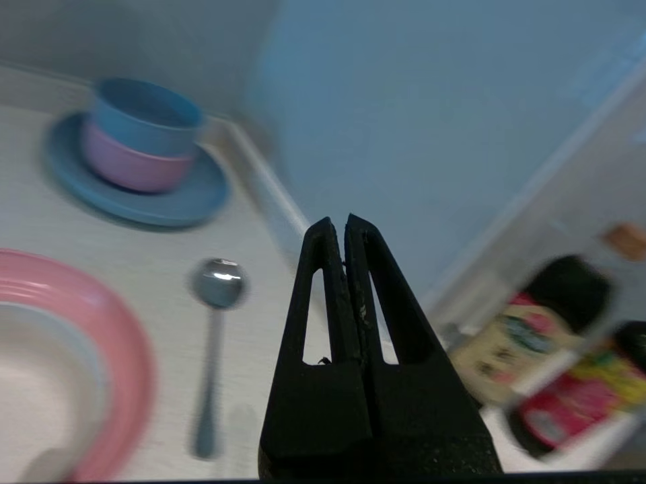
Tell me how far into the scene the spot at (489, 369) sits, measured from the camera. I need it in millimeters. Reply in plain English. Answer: Roughly 414 millimeters from the viewpoint.
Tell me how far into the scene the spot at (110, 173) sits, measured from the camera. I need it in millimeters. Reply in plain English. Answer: Roughly 432 millimeters from the viewpoint.
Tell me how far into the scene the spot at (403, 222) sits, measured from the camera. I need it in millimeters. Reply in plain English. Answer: Roughly 413 millimeters from the viewpoint.
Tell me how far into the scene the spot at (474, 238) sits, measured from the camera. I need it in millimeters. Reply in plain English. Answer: Roughly 356 millimeters from the viewpoint.
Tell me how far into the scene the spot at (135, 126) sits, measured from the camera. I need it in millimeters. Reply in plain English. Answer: Roughly 411 millimeters from the viewpoint.
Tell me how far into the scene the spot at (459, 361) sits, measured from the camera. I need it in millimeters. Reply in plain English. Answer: Roughly 435 millimeters from the viewpoint.
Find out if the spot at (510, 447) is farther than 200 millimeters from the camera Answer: Yes
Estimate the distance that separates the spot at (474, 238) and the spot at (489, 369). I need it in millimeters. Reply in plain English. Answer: It comes to 140 millimeters.
